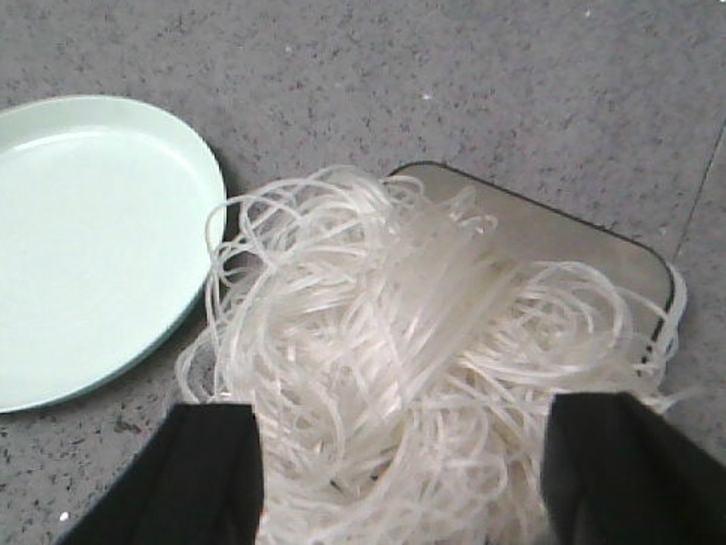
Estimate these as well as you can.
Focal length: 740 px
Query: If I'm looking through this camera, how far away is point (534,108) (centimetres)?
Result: 40
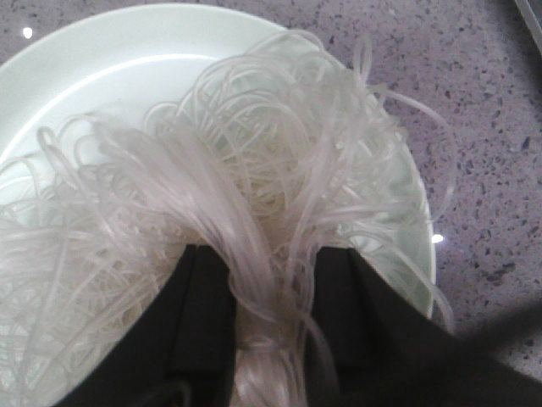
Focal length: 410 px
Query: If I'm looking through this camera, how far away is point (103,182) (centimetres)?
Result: 14
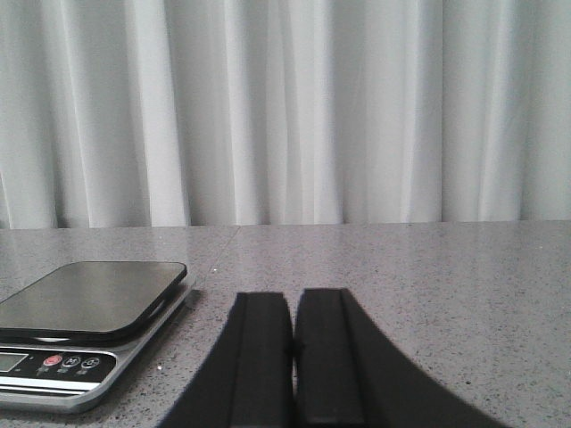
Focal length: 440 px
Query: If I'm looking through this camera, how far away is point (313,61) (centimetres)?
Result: 68
